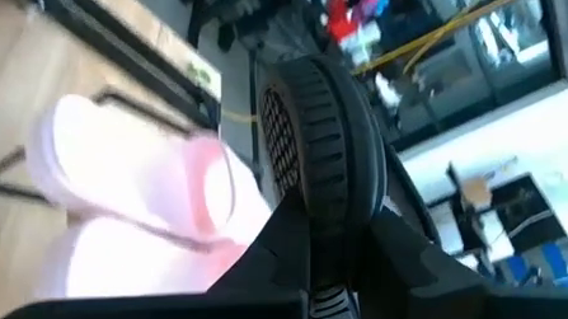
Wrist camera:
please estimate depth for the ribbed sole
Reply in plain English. From where the picture was taken, the ribbed sole is about 0.09 m away.
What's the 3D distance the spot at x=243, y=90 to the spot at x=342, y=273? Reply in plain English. The distance from the spot at x=243, y=90 to the spot at x=342, y=273 is 2.95 m.
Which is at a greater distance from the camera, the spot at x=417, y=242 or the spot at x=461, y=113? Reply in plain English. Comparing the spot at x=461, y=113 and the spot at x=417, y=242, the more distant object is the spot at x=461, y=113.
